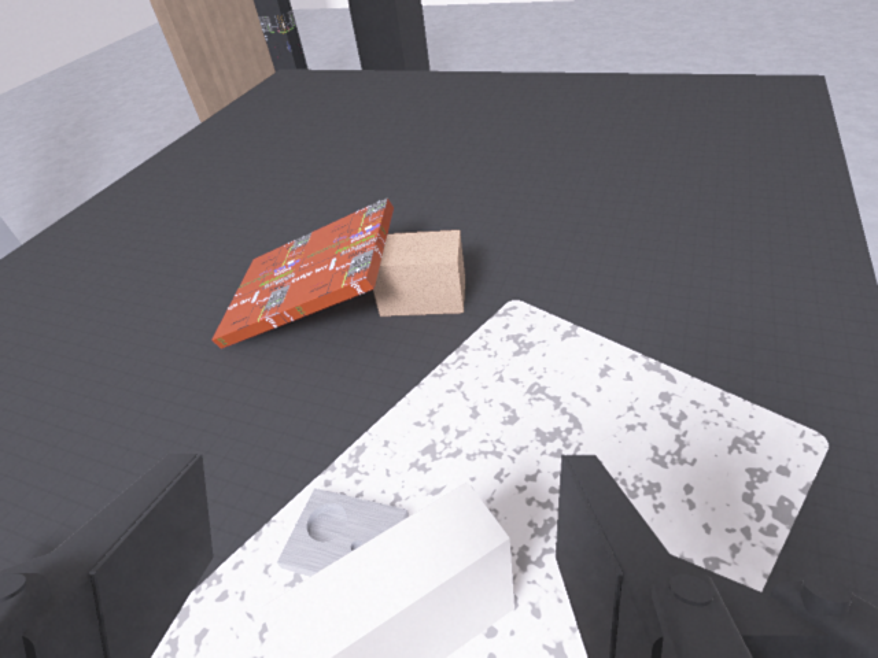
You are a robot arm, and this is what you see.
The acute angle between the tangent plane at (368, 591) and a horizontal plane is 0°.
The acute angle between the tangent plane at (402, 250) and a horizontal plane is 0°.
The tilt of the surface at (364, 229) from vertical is 68°.
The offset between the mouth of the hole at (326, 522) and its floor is 0.007m.
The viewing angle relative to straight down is 47°.
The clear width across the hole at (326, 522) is 0.025m.
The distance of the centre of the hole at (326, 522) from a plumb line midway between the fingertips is 0.143m.
